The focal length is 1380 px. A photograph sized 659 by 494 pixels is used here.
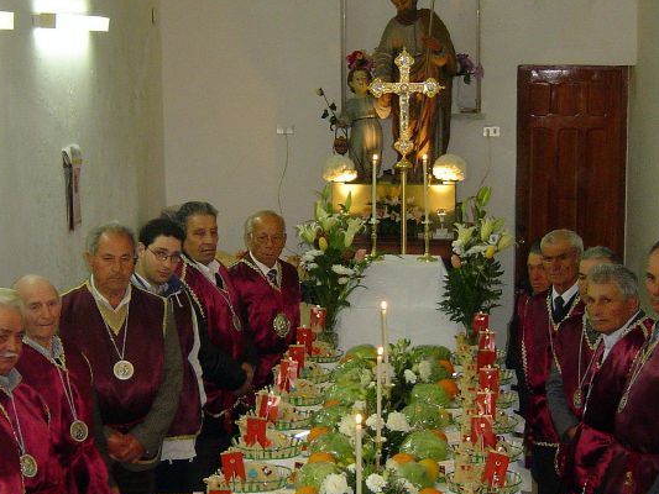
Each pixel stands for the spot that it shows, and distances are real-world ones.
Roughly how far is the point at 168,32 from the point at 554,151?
12.3 feet

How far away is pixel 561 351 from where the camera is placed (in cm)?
664

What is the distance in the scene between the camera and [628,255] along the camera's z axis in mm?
12938

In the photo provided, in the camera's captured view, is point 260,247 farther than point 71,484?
Yes

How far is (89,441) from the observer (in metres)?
5.54

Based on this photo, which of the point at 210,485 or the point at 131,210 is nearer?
the point at 210,485

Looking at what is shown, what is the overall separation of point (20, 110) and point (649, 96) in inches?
236

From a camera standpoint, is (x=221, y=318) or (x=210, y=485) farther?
(x=221, y=318)

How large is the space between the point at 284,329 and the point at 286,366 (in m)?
1.35

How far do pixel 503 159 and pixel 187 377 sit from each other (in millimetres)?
6546

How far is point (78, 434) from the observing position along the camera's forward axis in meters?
5.49

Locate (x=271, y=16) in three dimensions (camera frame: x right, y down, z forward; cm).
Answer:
(-54, -214, 1283)

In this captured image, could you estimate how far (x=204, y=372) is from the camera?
7.23 meters

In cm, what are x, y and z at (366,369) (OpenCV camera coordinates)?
(18, 59, 660)

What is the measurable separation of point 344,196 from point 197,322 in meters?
4.73

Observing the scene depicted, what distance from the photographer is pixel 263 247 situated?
26.5ft

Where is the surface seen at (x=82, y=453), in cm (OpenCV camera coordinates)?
(-100, 84, 551)

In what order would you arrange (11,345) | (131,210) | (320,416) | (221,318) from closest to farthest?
(11,345) → (320,416) → (221,318) → (131,210)

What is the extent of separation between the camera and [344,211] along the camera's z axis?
9391mm

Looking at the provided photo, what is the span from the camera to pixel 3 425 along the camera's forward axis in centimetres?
473

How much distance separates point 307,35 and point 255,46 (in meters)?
0.49

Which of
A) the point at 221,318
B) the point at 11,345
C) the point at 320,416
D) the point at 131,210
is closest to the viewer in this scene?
the point at 11,345

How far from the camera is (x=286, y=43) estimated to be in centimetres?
1284
